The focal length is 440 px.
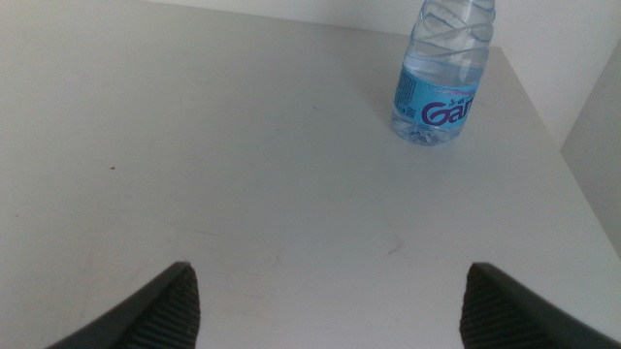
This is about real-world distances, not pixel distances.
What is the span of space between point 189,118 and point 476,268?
32.6 cm

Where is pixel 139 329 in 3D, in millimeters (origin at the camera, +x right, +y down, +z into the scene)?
(-32, 29, 82)

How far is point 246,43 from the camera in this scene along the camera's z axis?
1.725 feet

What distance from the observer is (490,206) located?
1.135 feet

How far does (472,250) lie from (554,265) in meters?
0.057

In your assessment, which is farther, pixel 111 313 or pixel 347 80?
pixel 347 80

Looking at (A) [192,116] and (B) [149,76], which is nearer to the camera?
(A) [192,116]

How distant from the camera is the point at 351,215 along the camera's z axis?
322 mm

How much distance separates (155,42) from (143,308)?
46.9 centimetres

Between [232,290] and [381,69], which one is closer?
[232,290]

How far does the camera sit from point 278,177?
0.345 meters

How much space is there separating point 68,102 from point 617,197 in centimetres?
59.6

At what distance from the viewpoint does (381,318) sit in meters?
0.259

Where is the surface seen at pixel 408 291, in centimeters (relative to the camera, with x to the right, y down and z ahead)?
(6.2, 7.4, 27.5)

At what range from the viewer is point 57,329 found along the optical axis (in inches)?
9.15

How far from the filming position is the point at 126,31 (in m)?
0.512

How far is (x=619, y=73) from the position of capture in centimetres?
54.6
